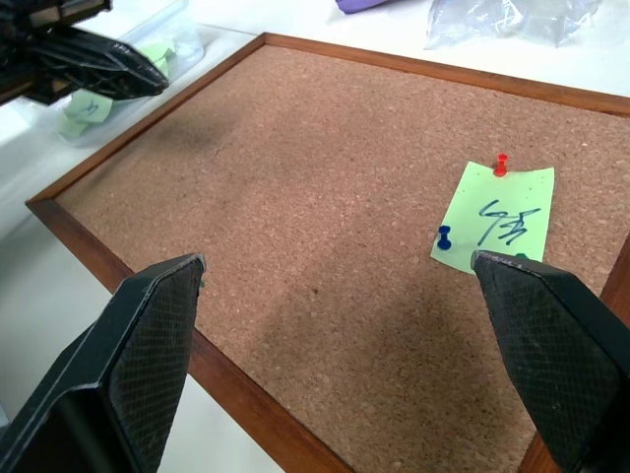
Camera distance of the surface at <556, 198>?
21.6 cm
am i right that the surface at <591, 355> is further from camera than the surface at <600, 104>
nope
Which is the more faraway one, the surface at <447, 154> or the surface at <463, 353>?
the surface at <447, 154>
